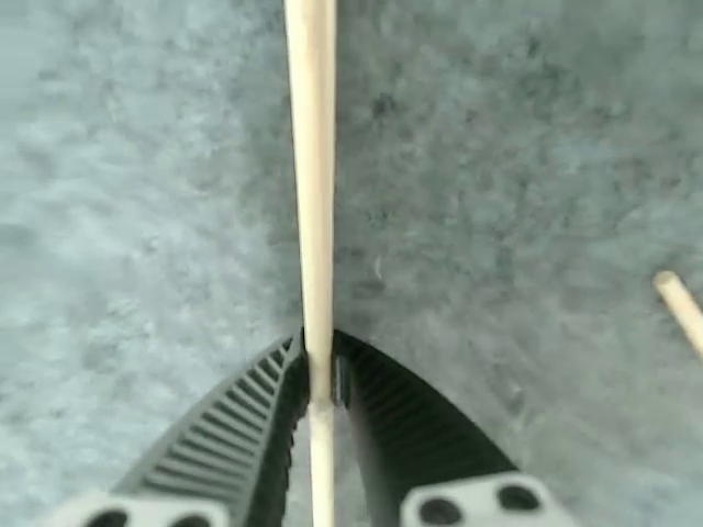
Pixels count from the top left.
which one closer to camera, pixel (371, 70) or pixel (113, 436)? Reply in plain English. Pixel (371, 70) is closer.
What distance is the held chopstick seen at (313, 165) from the camera at? Reply in plain English. About 9.4cm from the camera.
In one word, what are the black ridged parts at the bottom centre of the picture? Gripper
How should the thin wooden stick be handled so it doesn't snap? Grip gently, avoid bending it
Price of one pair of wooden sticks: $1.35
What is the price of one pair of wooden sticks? $1.35
How far off is pixel (335, 346) from whoever took this picture? Reply in plain English. I'd say 11.9cm.
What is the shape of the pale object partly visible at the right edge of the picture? Thin, straight rod
